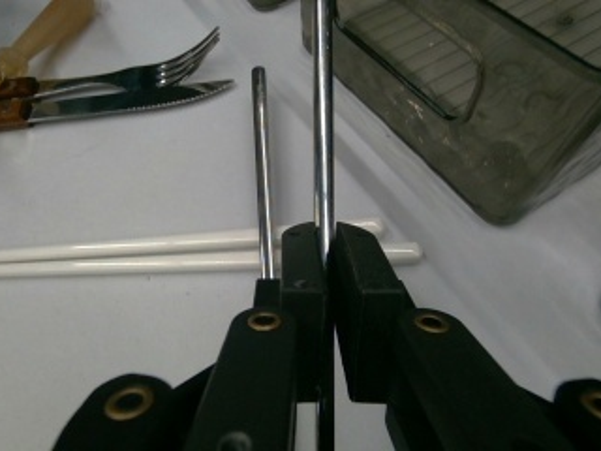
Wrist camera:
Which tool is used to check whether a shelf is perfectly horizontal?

A spirit level

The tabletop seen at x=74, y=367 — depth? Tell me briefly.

Close to 0.148 m.

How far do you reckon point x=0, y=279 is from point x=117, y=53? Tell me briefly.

About 0.143 m.

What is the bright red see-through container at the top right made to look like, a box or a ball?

A box, but it's smoky grey, not red.

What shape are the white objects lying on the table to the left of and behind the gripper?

They are long, thin, straight rods with rounded ends.

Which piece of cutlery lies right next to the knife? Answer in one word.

Fork

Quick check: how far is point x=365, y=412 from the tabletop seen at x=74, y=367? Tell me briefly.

Best guess: 0.106 m.

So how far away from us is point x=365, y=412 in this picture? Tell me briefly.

About 0.128 m from the camera.

